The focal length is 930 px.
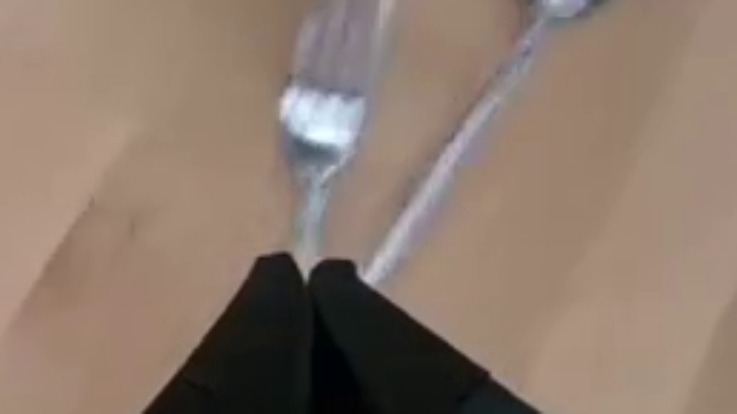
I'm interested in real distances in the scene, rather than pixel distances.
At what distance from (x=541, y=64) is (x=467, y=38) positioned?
0.026 m

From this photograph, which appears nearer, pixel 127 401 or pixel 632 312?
pixel 127 401

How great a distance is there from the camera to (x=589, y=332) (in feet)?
0.992

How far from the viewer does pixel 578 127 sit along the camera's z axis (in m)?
0.313

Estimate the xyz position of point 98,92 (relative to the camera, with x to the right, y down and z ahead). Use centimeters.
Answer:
(-8.3, -3.5, 27.5)

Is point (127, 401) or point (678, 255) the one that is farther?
point (678, 255)

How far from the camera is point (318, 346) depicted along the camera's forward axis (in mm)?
86

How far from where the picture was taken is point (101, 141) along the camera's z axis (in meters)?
0.273

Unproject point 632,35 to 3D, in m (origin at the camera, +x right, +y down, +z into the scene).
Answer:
(0.087, -0.058, 0.323)

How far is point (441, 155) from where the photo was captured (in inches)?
11.79

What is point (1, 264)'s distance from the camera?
260 mm

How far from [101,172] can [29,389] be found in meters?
0.066

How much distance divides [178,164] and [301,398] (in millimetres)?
215

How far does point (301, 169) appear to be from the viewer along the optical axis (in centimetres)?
28.7

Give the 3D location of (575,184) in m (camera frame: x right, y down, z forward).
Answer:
(0.065, -0.008, 0.309)

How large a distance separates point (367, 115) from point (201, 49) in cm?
5.6

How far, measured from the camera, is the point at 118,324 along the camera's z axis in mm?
267

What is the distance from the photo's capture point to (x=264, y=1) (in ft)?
0.961

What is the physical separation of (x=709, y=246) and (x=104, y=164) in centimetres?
19.4

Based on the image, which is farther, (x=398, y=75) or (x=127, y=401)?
(x=398, y=75)

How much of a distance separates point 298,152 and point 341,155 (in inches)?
0.53
